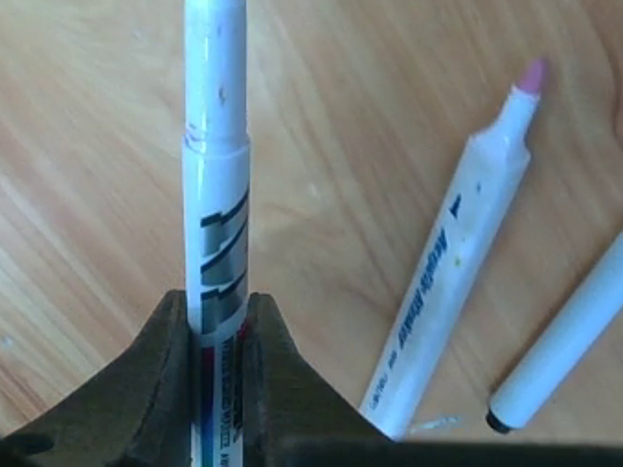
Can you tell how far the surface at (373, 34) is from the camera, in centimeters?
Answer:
14.2
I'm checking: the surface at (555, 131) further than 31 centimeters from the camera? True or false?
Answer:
False.
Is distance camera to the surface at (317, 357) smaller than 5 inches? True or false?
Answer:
False.
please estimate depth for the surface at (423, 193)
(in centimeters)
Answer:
15.9
